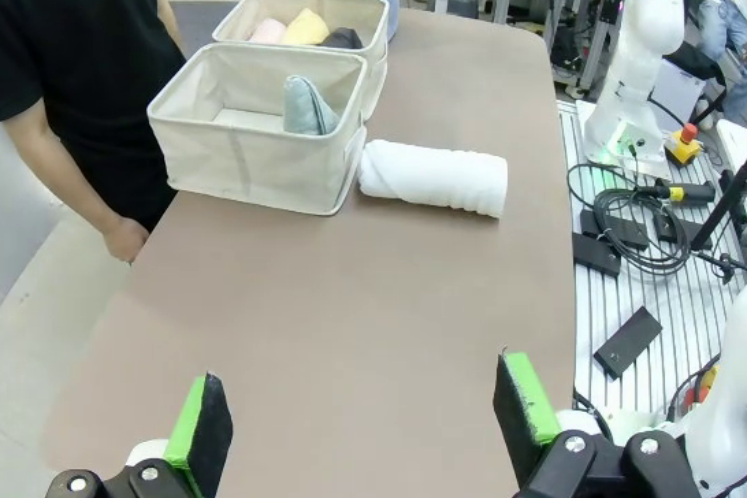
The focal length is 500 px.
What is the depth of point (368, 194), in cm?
72.4
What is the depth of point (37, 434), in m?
1.329
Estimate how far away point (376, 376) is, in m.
0.550
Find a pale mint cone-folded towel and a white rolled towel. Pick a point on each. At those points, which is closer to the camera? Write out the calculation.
Pale mint cone-folded towel: at (308, 107), depth ≈ 59.9 cm
White rolled towel: at (434, 175), depth ≈ 65.9 cm
Depths: 59.9 < 65.9
Closer to the camera: pale mint cone-folded towel
